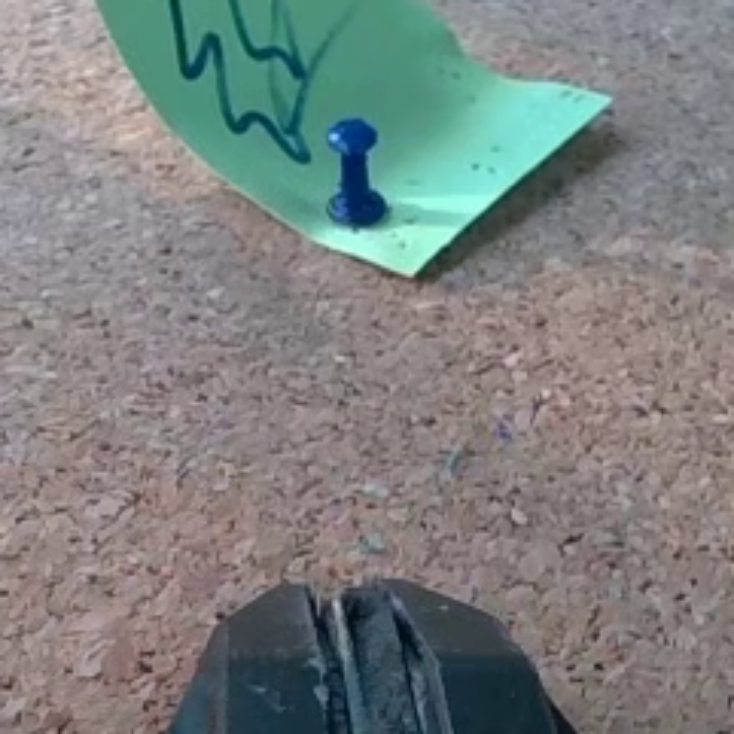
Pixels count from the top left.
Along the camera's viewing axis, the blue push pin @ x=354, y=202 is 6.1 in out.
